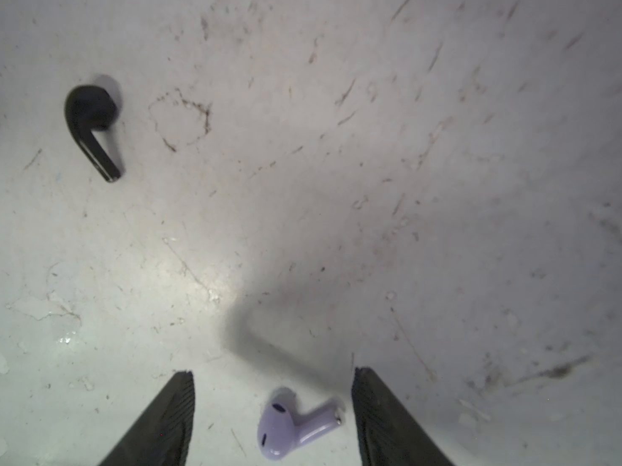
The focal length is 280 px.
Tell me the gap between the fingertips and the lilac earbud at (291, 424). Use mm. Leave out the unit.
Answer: 29
